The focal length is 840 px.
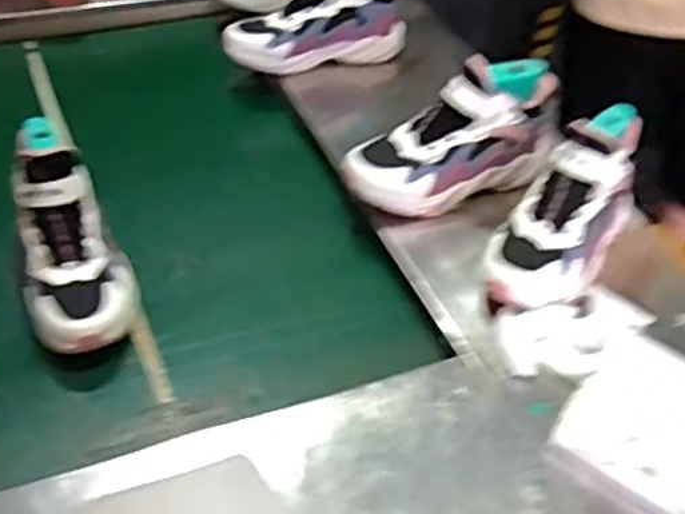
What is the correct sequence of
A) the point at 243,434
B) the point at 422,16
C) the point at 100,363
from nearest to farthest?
1. the point at 243,434
2. the point at 100,363
3. the point at 422,16

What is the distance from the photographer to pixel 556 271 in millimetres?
831

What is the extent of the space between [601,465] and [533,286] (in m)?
0.183

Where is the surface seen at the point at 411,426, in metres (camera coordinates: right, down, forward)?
(0.060, 0.147, 0.753)

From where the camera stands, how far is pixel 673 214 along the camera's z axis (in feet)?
5.591

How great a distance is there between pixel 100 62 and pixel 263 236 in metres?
0.416

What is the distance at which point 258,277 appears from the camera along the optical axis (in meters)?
0.931

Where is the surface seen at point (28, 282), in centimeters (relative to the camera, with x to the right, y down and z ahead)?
(-29.8, 2.3, 80.2)

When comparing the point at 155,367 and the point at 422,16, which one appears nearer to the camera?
the point at 155,367

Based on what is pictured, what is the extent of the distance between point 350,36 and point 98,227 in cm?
47.4

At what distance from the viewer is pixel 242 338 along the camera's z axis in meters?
0.862

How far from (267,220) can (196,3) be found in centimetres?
49.0

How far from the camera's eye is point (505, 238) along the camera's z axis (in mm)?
840

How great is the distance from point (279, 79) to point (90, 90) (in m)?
0.257

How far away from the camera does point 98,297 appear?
804mm

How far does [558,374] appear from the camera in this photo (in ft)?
2.570

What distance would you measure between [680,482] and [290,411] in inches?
12.82

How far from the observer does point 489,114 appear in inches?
35.81

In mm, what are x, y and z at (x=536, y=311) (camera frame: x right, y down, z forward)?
(186, 52, 822)

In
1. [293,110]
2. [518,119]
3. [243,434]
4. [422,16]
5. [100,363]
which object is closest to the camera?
[243,434]

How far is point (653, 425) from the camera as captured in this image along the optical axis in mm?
743

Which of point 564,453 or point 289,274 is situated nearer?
point 564,453
